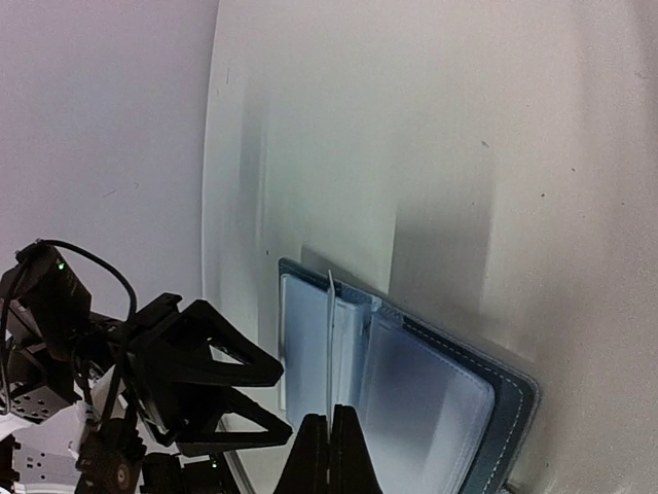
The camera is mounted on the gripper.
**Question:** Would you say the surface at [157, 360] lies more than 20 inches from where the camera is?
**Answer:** No.

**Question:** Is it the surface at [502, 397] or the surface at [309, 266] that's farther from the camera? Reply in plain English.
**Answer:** The surface at [309, 266], it's more distant.

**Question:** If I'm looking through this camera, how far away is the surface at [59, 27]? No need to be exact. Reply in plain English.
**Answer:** Maybe 16 inches.

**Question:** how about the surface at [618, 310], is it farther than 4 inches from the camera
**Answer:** No.

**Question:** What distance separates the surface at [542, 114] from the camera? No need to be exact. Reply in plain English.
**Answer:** Its depth is about 3 inches.

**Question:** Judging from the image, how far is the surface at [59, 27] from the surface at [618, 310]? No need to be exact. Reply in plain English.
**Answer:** They're about 29 inches apart.

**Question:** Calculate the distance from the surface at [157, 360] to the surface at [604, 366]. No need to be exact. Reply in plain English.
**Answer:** I'd say 8 inches.

